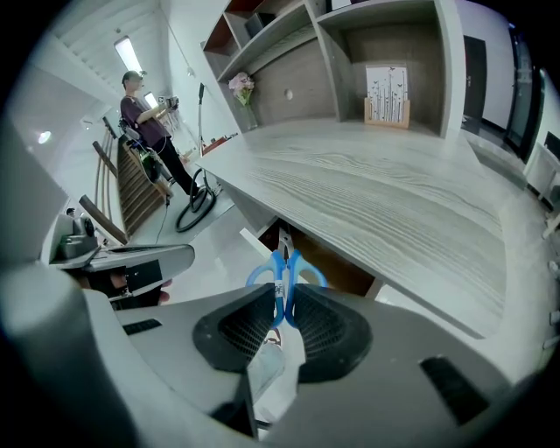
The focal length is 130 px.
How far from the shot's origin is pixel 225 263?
1021 millimetres

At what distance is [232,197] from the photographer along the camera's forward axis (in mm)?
798

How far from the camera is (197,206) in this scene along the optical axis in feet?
3.792

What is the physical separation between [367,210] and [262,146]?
1.029 feet

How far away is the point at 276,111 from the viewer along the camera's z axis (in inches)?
22.00

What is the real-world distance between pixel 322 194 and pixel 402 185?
0.273ft

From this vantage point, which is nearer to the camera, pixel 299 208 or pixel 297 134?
pixel 299 208

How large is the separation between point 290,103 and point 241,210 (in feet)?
2.259

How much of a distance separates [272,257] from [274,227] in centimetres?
9.8

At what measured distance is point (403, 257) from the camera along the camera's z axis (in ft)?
0.220

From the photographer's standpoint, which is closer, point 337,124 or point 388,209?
point 388,209

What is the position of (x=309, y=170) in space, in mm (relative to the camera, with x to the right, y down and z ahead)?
(33, -66, 168)

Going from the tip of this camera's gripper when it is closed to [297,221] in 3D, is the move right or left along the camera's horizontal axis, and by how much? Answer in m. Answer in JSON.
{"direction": "right", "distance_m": 0.019}

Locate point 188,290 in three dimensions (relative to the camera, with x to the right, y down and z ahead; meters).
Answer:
(-0.851, 0.635, 0.940)

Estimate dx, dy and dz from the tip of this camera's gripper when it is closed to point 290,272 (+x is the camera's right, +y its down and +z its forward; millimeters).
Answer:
(14, -1, 18)

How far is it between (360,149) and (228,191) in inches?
29.66

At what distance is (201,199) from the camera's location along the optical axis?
3.826 ft

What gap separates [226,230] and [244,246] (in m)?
0.203

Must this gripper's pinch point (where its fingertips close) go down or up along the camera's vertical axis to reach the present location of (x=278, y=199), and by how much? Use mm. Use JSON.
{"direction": "up", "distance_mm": 75}

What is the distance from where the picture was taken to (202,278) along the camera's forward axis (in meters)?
0.986

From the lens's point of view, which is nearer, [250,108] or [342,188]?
[342,188]

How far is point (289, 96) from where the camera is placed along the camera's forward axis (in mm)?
450

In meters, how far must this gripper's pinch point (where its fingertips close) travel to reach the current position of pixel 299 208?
0.070

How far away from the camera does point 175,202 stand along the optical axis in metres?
1.641

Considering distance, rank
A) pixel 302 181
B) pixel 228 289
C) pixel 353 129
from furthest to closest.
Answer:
1. pixel 228 289
2. pixel 353 129
3. pixel 302 181

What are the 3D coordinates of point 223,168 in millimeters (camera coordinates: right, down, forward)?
(-153, -130, 304)

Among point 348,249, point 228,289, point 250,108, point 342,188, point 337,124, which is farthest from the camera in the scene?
point 228,289
